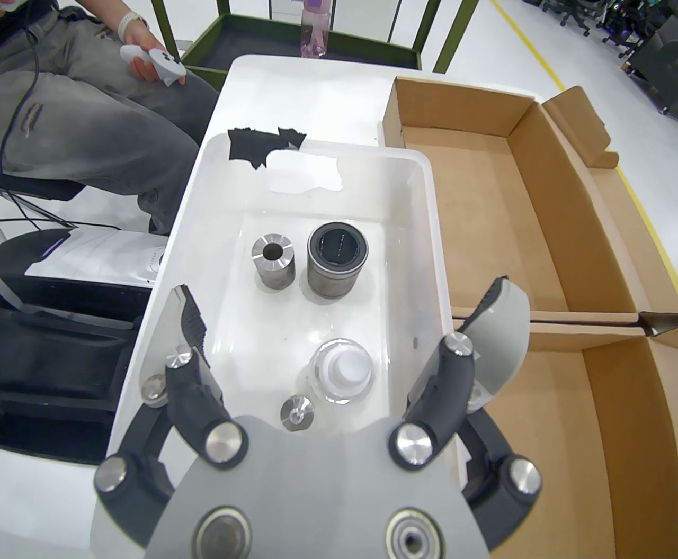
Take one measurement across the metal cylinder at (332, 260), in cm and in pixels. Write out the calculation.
True span ~ 4.8 cm
Edges: (308, 260), (365, 260)
Span in pixels = 365 - 308 = 57 px
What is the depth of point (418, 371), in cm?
19.5
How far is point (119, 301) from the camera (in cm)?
54.2
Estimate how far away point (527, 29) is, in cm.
219.7
